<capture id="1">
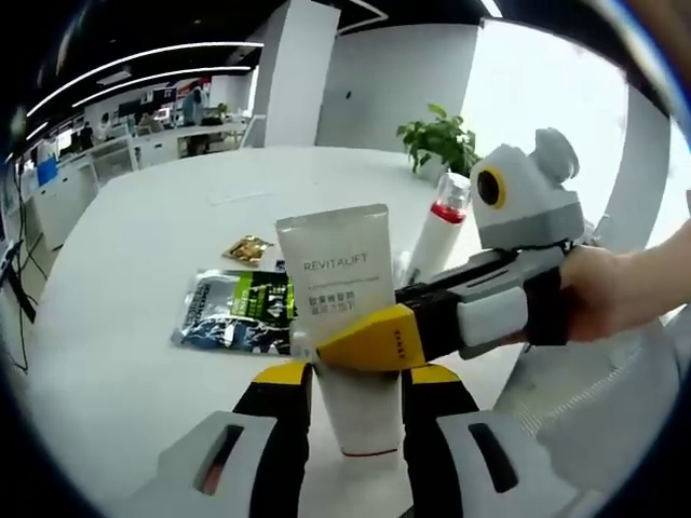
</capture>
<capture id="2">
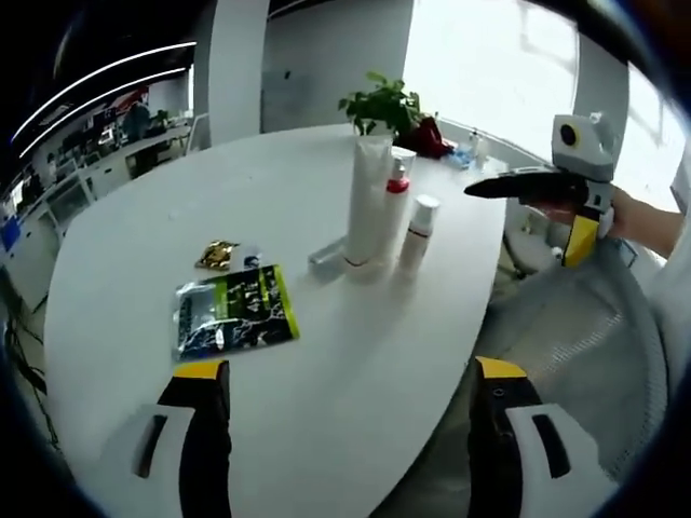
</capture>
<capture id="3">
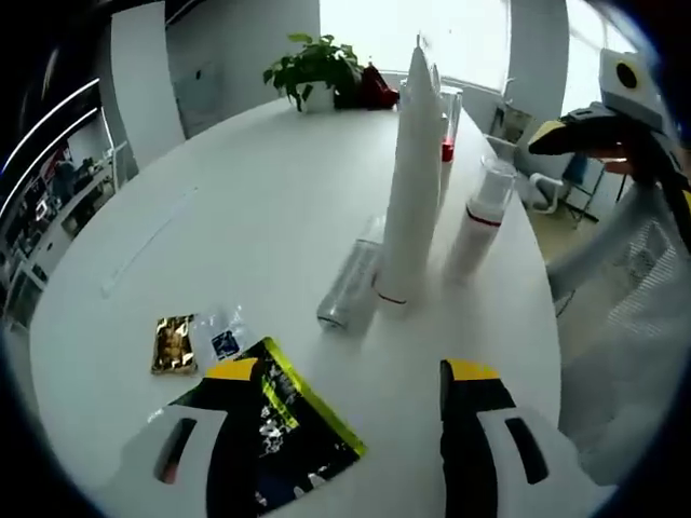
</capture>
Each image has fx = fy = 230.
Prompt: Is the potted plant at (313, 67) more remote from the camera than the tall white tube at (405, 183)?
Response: yes

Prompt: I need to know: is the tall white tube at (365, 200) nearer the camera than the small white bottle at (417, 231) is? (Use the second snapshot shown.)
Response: yes

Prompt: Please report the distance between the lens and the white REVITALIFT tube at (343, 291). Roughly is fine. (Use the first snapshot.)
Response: 0.1 m, roughly.

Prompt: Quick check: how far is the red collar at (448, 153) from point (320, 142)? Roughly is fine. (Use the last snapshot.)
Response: Roughly 0.4 m in a straight line.

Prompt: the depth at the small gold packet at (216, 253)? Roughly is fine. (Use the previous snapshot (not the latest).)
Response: 0.3 m, roughly.

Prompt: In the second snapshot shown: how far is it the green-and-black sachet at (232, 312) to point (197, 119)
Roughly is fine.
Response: Straight line: 1.7 m.

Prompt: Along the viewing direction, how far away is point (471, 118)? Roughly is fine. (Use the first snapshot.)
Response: Point (471, 118) sits about 1.8 m away.

